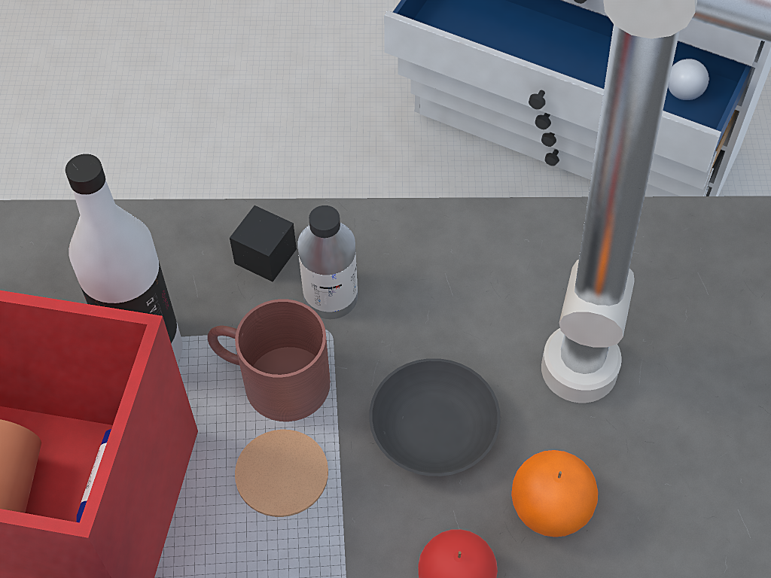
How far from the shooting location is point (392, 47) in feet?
6.708

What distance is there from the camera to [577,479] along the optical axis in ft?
3.607

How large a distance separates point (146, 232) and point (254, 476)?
26.1 cm

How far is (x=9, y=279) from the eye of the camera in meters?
1.306

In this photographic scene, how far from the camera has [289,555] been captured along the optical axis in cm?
113.5

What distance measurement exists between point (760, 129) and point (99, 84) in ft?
4.361

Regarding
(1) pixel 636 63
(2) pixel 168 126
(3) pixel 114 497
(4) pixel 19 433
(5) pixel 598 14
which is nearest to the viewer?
(1) pixel 636 63

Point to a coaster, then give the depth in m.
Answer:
[281, 473], 1.176 m

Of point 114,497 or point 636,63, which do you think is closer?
point 636,63

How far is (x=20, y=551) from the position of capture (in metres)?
0.974

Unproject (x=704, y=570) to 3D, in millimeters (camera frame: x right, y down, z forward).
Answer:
(297, 262, 1126)

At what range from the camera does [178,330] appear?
1.239m

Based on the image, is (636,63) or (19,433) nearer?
(636,63)

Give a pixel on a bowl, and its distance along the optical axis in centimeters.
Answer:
(434, 417), 120.9 centimeters

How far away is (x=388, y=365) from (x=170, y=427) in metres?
0.251

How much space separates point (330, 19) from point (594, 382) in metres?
1.551

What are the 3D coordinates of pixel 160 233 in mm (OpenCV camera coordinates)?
(-249, -61, 1338)

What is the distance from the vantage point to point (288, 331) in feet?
4.021

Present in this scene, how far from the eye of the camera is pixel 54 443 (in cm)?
119.6
